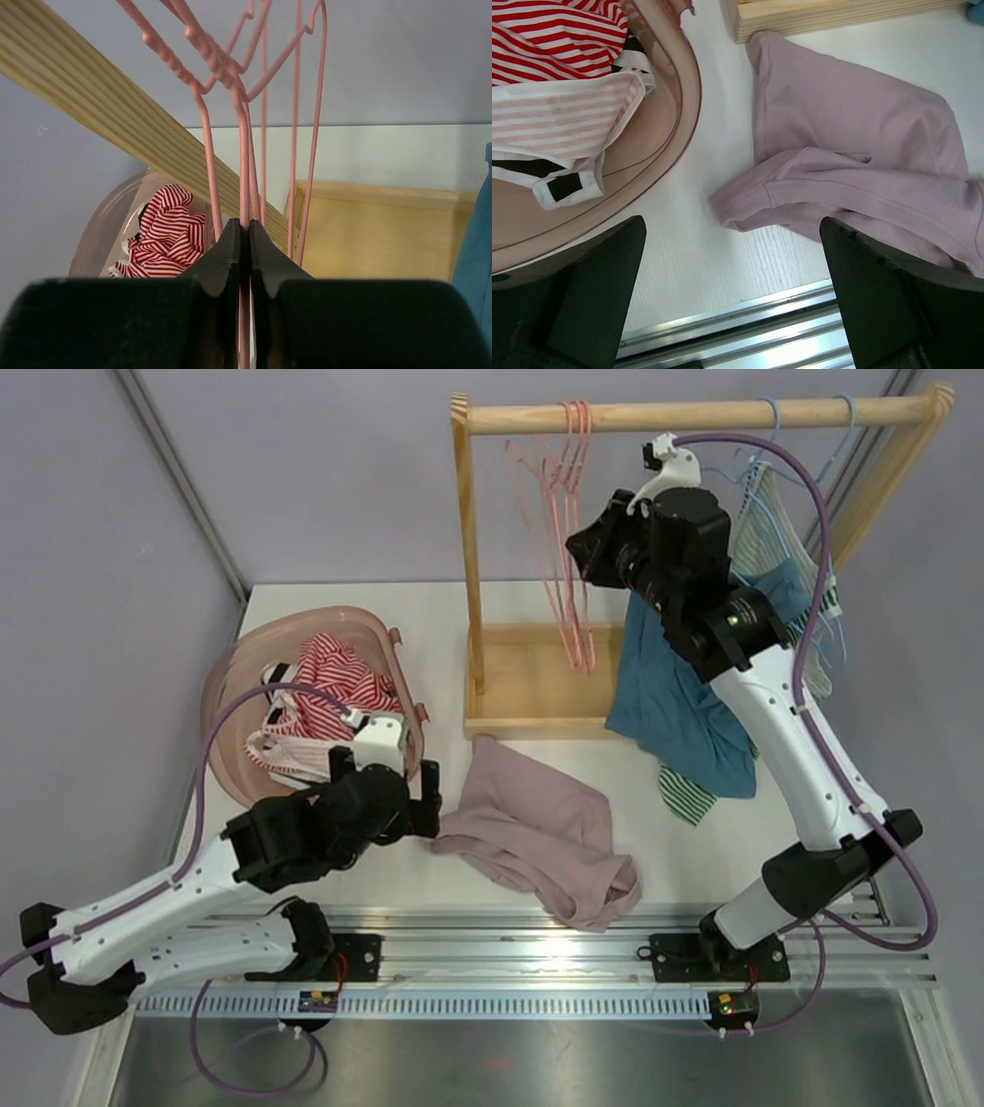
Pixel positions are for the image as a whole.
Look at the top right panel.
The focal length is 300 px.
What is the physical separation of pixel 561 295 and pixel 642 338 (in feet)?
0.932

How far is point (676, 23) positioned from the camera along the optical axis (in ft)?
0.819

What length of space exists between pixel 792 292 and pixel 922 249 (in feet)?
0.495

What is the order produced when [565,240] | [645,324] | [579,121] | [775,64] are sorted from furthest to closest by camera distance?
[775,64]
[645,324]
[579,121]
[565,240]

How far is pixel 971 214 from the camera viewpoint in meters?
0.325

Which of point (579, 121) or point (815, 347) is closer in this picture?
point (579, 121)

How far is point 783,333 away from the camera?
33.7 cm

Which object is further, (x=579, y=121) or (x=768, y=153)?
(x=768, y=153)

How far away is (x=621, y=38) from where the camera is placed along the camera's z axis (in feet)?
0.962

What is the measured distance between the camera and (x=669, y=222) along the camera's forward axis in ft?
1.106

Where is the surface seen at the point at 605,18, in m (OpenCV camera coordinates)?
(-0.127, -0.160, 0.280)

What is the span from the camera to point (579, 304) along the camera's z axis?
0.290ft

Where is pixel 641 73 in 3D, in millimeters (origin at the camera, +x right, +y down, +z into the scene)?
(-95, -112, 291)

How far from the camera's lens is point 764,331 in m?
0.335

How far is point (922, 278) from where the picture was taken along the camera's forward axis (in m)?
0.075

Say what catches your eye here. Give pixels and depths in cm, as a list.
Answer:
- basket (688,115): 25.1 cm

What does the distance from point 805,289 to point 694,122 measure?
0.747 ft

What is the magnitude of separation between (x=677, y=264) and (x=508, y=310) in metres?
0.280
